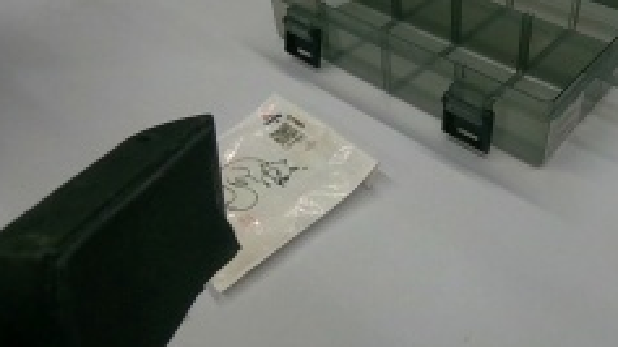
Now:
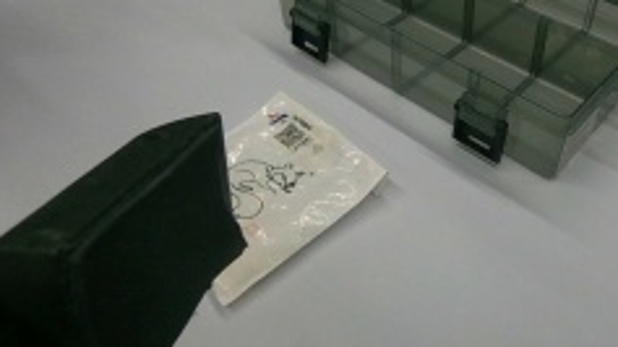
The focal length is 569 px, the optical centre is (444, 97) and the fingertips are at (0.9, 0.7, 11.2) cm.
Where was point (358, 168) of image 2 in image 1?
[350, 161]
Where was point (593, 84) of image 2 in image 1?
[576, 73]
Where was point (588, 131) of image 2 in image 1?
[574, 120]
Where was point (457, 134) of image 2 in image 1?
[446, 127]
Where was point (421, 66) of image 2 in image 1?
[411, 64]
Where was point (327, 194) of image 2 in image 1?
[320, 186]
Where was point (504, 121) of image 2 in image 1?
[490, 110]
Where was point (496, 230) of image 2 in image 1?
[486, 216]
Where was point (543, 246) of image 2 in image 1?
[532, 229]
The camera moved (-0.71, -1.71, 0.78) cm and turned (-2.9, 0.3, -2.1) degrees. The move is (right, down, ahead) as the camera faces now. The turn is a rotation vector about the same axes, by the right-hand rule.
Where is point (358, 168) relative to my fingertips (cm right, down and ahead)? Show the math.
In image 1: (350, 161)
Lens distortion: small
Without the rotation = (350, 161) rotated by (2.9, -0.3, 2.1) degrees = (346, 129)
Shift in y = 129 - 168 = -39 px
Pixels from centre = 129 - 97 = 32 px
Depth = (focal length * move down - pixels from centre * move ahead) / shift = (569 * (-1.71) - 32 * 0.78) / (-39) = (-972.99 - 24.96) / (-39) = -997.95 / (-39) = 25.6 cm
Right of the camera = (x - centre x) * depth / focal length = (358 - 444) * 25.6 / 569 = -3.9 cm
Down from the camera = (y - centre y) * depth / focal length = (168 - 97) * 25.6 / 569 = 3.2 cm
From the fingertips = (right, down, depth) - fingertips = (-3.9, 3.2, 25.6) - (0.9, 0.7, 11.2) = (-4.8, 2.5, 14.4) cm
Between the fingers? no
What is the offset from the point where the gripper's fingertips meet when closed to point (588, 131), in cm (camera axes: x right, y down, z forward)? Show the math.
In image 1: (574, 120)
Lens distortion: small
Without the rotation = (574, 120) rotated by (2.9, -0.3, 2.1) degrees = (570, 96)
Shift in y = 96 - 131 = -35 px
Pixels from centre = 96 - 97 = -1 px
Depth = (focal length * move down - pixels from centre * move ahead) / shift = (569 * (-1.71) - (-1) * 0.78) / (-35) = (-972.99 - (-0.78)) / (-35) = -972.21 / (-35) = 27.8 cm
Right of the camera = (x - centre x) * depth / focal length = (588 - 444) * 27.8 / 569 = 7.0 cm
Down from the camera = (y - centre y) * depth / focal length = (131 - 97) * 27.8 / 569 = 1.7 cm
From the fingertips = (right, down, depth) - fingertips = (7.0, 1.7, 27.8) - (0.9, 0.7, 11.2) = (6.1, 1.0, 16.6) cm
Between the fingers? no
